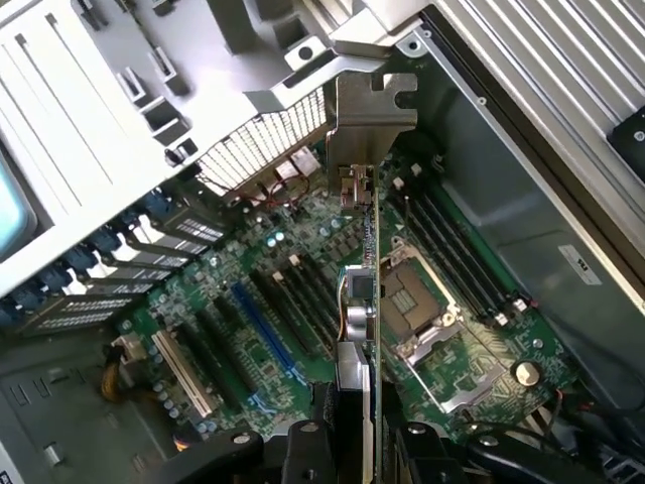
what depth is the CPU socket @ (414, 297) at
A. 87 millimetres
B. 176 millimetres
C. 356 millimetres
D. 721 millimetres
C.
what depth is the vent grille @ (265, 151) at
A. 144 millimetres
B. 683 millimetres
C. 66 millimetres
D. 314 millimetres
D.
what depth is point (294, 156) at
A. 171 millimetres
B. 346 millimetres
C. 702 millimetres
B.
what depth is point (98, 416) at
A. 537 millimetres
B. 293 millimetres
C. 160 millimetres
B.
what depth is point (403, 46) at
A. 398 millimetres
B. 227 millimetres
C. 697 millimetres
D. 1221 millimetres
B.
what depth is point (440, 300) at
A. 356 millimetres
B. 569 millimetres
A.
